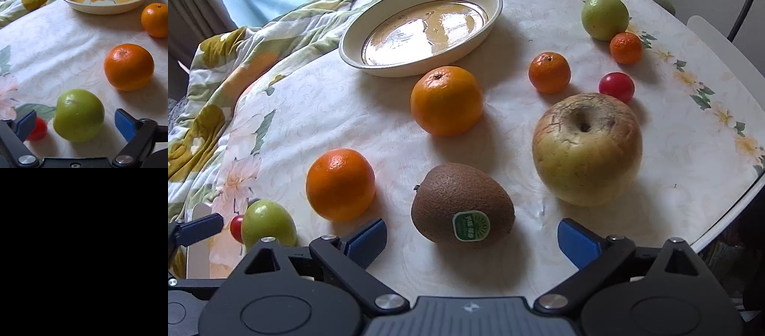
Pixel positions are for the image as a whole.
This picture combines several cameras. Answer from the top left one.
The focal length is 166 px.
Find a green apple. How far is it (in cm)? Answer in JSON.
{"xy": [78, 115], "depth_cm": 13.6}
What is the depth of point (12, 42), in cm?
28.8
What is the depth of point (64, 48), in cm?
25.1
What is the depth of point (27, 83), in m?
0.22
